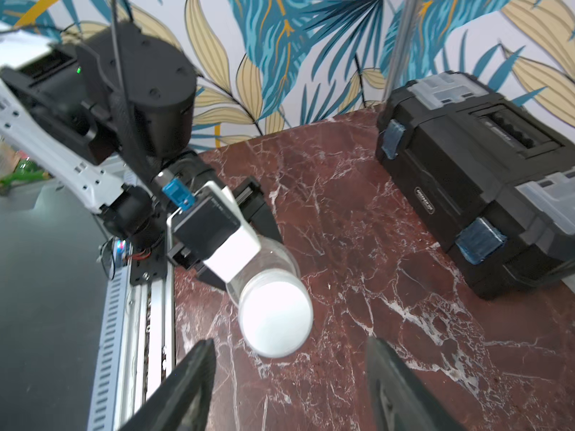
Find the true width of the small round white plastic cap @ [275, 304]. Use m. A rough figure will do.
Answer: Around 0.04 m
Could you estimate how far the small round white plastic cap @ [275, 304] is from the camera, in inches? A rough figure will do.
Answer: Around 5 in
